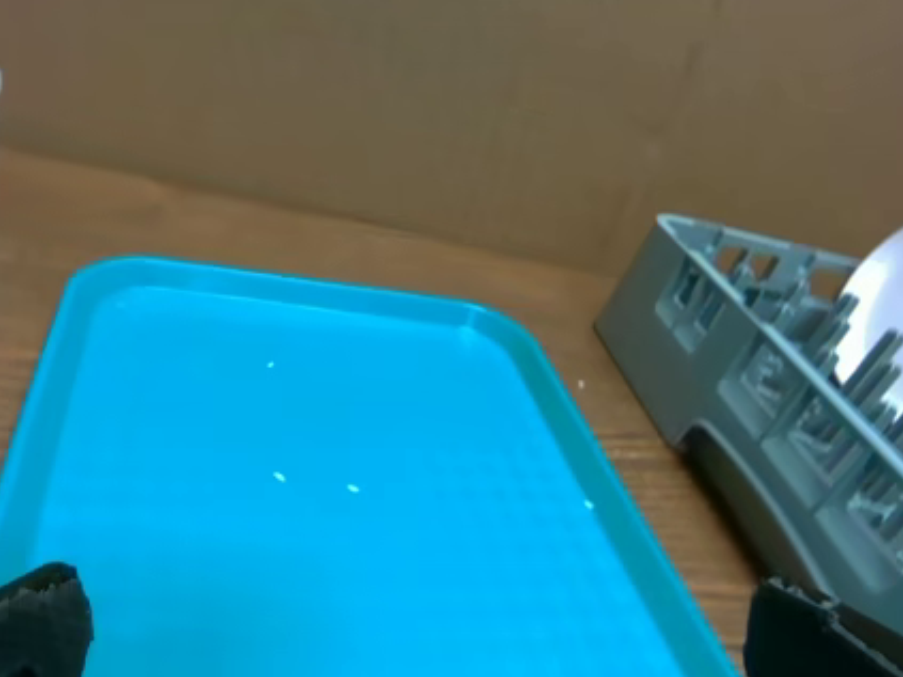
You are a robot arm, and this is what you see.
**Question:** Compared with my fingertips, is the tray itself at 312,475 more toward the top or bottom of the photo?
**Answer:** top

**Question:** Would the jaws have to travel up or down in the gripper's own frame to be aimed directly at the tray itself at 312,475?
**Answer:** down

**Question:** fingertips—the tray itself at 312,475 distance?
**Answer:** 9.9 inches

